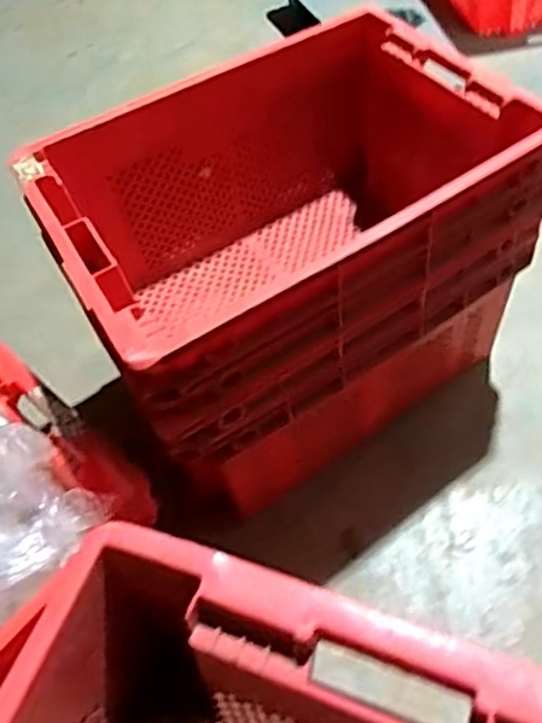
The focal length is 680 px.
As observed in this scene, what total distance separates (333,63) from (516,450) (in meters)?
0.686

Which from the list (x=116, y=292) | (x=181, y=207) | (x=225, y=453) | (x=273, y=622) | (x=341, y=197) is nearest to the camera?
(x=273, y=622)

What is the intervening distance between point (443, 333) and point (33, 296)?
2.750 ft

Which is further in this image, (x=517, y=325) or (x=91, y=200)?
(x=517, y=325)

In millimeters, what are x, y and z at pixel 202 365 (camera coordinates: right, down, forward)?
(-72, -1, 730)

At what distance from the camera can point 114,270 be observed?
0.790 m

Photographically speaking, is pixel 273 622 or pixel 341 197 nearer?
pixel 273 622

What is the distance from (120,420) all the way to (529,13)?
52.51 inches

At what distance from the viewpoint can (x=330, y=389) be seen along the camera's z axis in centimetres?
92.4

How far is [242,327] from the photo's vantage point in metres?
0.724

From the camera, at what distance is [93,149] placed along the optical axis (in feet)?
3.050

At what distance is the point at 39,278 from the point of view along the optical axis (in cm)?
140.7

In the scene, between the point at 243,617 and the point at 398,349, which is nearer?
the point at 243,617

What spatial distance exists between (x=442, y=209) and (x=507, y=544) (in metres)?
0.539

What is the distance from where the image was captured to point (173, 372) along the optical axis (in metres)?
0.722

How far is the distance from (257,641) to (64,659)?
12.5 centimetres

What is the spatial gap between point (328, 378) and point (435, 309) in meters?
0.185

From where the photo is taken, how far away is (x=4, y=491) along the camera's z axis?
30.64 inches

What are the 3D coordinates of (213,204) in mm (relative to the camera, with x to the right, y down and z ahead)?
(-97, -266, 1118)

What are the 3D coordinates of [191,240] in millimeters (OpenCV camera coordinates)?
(-137, -211, 1156)

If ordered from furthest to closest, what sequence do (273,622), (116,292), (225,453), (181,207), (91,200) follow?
(181,207) → (91,200) → (225,453) → (116,292) → (273,622)

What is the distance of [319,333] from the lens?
814 mm

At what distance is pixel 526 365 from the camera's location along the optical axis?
121.6cm
